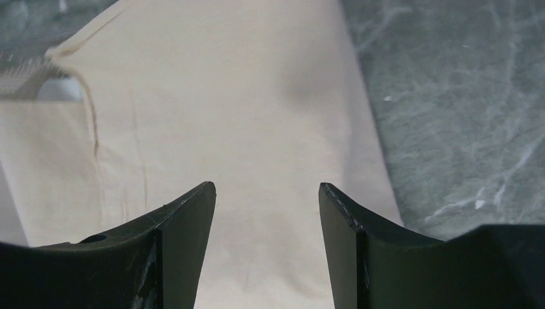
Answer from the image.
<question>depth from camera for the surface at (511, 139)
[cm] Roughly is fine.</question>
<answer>25 cm.</answer>
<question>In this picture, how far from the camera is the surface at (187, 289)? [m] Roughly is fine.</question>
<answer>0.11 m.</answer>
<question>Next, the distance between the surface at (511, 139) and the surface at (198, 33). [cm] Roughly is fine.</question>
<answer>32 cm.</answer>
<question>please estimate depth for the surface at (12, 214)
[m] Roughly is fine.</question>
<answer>0.32 m.</answer>
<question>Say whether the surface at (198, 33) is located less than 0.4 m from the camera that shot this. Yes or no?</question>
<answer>Yes.</answer>
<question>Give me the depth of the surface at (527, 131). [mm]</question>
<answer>242 mm.</answer>
